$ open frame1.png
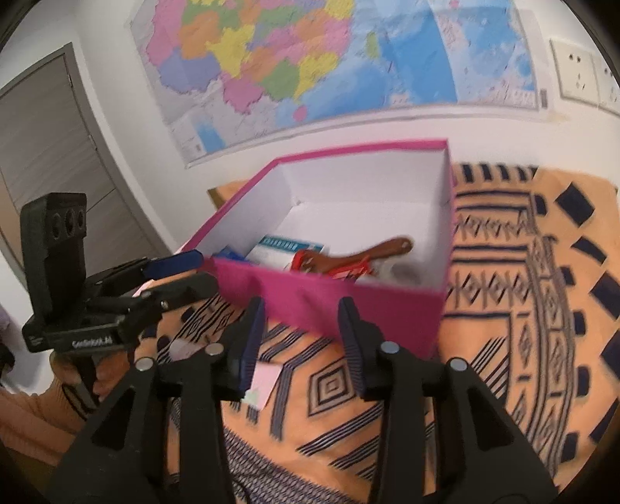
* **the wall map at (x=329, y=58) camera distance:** 286 millimetres
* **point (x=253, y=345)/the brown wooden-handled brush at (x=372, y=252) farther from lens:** The brown wooden-handled brush at (x=372, y=252)
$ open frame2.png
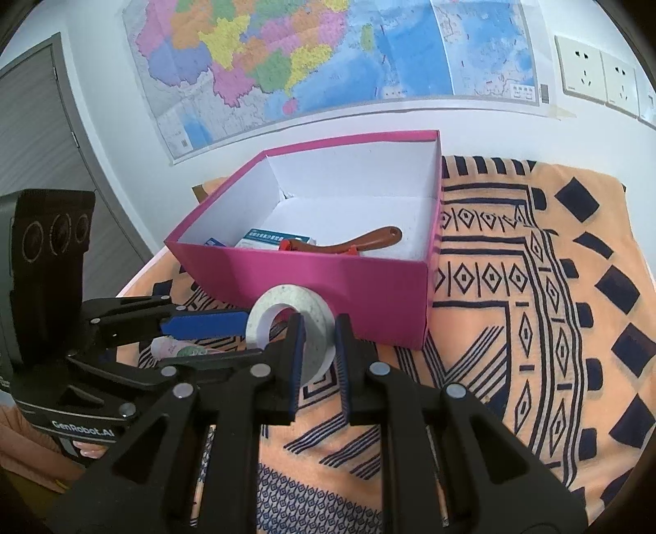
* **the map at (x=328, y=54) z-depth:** 291 millimetres
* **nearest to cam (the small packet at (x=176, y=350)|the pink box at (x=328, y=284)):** The pink box
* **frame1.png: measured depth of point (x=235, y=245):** 349 millimetres
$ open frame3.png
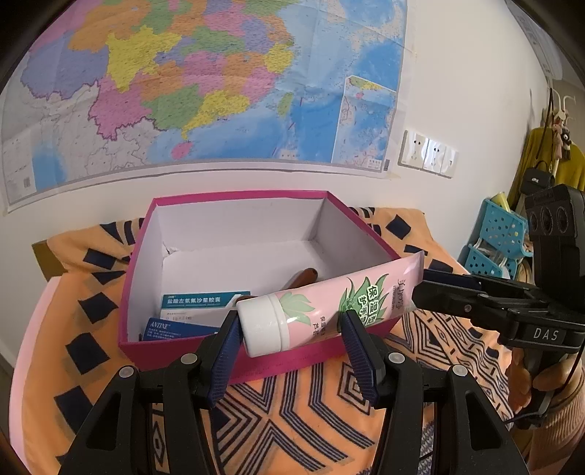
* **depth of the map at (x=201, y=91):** 256 millimetres
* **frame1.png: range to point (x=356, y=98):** 316 millimetres
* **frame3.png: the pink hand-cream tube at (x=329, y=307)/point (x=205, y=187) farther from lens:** Point (x=205, y=187)
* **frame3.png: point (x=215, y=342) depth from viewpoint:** 86 millimetres
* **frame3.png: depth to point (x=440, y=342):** 269 millimetres
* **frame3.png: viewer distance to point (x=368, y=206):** 475 millimetres
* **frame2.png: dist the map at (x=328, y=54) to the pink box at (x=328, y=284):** 347 millimetres
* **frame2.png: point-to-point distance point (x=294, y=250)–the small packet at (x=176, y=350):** 175 millimetres
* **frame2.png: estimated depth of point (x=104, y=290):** 1007 millimetres
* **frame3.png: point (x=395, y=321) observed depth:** 247 millimetres
